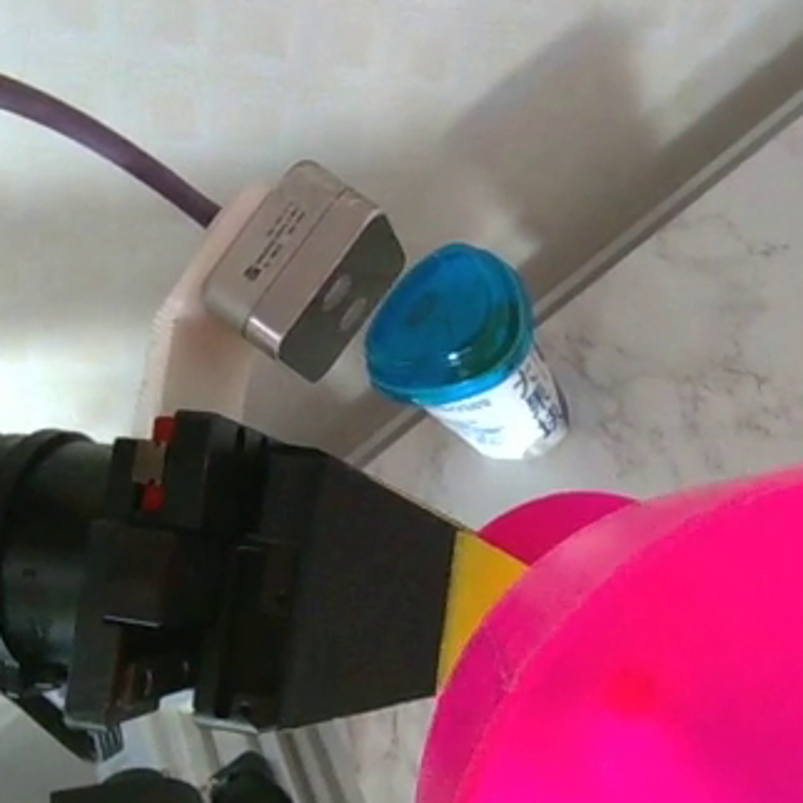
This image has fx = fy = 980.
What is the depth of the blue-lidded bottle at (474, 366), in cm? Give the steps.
Actual size ≈ 8.4 cm
Edges: (441, 422), (523, 287)
Size in pixels = √((523 - 441)² + (422 - 287)²) = 158 px
Distance = focal length × actual size / size in pixels = 980 × 8.4 / 158 = 52.1 cm
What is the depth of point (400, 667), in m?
0.200
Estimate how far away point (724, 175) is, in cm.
64.3
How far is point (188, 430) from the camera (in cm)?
19.8
